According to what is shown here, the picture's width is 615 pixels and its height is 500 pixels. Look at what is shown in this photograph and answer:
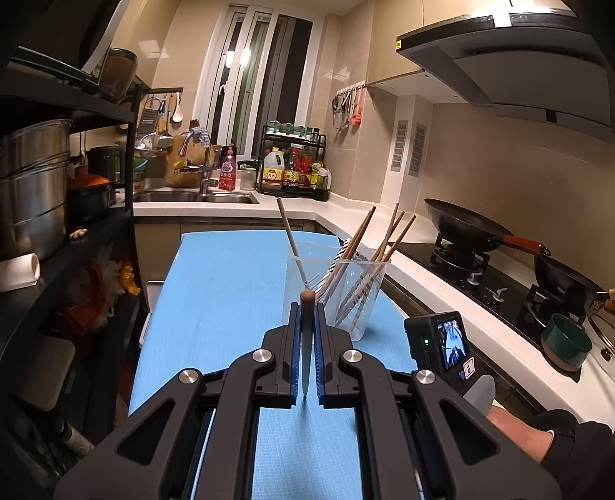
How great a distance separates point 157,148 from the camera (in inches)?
42.61

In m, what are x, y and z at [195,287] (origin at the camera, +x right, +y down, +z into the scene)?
(-0.236, 0.079, 0.452)

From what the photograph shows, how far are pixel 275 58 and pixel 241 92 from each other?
35.3cm

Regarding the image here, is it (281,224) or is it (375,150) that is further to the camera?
(375,150)

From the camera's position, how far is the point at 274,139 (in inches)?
51.37

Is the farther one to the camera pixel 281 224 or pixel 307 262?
pixel 281 224

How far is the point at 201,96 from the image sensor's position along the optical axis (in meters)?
1.191

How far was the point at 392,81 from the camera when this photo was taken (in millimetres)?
862

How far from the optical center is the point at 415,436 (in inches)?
1.99

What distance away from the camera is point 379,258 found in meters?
0.348

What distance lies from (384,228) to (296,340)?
0.955 m

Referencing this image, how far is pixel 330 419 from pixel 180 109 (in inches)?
62.66

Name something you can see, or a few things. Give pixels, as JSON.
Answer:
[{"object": "chopstick", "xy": [306, 339]}]

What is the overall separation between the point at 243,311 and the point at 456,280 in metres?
0.533

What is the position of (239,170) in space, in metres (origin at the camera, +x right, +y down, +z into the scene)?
(-0.436, -0.508, 1.418)

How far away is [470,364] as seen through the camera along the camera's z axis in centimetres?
17.2

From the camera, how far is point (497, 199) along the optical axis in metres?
0.749

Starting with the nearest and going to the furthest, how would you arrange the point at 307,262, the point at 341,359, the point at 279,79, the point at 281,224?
the point at 341,359 < the point at 307,262 < the point at 281,224 < the point at 279,79
